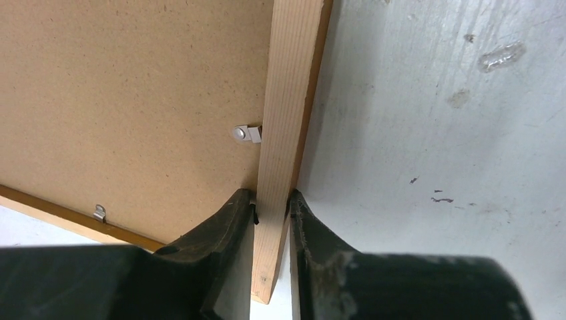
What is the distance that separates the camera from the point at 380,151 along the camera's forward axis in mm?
124

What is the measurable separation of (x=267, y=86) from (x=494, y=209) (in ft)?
0.362

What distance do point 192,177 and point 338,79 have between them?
10.0 cm

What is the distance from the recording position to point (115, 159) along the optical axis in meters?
0.179

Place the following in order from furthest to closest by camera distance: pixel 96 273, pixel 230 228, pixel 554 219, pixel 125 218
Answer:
pixel 125 218 → pixel 554 219 → pixel 230 228 → pixel 96 273

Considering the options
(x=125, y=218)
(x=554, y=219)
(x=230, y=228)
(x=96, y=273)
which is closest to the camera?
(x=96, y=273)

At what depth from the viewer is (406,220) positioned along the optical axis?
0.141 m

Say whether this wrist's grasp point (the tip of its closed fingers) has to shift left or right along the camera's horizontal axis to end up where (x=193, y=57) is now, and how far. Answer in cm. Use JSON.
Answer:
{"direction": "left", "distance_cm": 3.2}

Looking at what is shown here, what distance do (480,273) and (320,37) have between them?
0.288ft

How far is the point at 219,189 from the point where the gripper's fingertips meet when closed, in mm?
34

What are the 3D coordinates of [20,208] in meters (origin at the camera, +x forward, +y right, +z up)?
(0.237, -0.217, -0.037)

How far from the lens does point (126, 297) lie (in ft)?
0.101

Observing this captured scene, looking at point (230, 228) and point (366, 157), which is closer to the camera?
point (230, 228)

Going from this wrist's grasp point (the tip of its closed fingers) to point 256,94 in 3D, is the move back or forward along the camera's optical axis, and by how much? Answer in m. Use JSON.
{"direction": "back", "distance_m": 0.027}

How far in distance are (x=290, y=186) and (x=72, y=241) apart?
267 millimetres

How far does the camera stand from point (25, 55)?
0.151m

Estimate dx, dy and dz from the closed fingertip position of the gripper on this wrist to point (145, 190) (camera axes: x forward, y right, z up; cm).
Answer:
(3.9, -8.4, -0.1)

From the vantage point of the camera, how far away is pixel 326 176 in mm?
140

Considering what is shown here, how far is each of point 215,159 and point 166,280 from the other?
0.402 ft

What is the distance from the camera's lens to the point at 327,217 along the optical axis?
6.15 inches

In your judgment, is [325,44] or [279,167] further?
[279,167]

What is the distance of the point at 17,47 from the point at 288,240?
175mm

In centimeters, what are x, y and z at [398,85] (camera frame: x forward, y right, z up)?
(10.6, 4.3, 2.9)

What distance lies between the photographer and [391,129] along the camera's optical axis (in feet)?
0.383

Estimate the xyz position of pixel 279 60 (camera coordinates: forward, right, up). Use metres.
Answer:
(0.105, -0.001, 0.038)

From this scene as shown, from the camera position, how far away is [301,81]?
0.349 feet

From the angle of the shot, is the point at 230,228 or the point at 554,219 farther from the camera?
the point at 554,219
